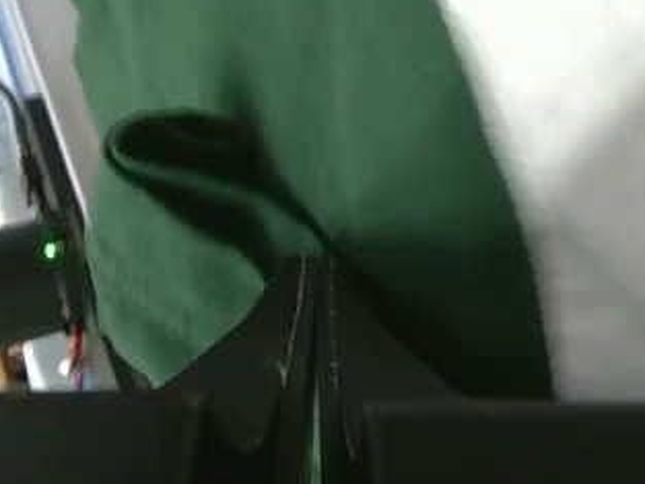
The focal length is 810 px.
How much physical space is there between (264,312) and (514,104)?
0.044 metres

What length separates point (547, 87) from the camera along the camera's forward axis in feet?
0.289

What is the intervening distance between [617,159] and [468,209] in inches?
0.97

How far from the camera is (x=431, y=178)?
0.357 feet

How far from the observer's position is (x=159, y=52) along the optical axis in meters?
0.205

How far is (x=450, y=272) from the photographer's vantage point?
111 millimetres

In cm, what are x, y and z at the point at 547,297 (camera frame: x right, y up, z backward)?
(2.7, -0.7, -9.8)

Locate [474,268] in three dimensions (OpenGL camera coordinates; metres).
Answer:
(0.020, -0.003, -0.107)

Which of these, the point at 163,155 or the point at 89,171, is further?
the point at 89,171

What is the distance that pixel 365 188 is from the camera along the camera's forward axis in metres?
0.122

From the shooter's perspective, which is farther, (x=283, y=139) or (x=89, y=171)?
(x=89, y=171)

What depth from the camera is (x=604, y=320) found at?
0.301 ft

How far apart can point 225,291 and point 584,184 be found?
94 millimetres

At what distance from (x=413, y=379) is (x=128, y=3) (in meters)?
0.163

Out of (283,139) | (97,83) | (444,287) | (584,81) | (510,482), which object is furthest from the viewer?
(97,83)

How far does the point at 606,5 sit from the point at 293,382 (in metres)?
0.051

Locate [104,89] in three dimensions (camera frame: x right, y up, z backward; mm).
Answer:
(-71, 50, -261)

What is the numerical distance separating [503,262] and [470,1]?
0.033m

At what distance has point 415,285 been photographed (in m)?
0.118

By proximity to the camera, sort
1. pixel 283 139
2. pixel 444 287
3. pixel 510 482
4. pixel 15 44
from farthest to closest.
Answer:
pixel 15 44, pixel 283 139, pixel 444 287, pixel 510 482

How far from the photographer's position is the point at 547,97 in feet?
0.291

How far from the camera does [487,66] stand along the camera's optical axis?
9.5cm

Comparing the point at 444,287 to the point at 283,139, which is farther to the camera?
the point at 283,139
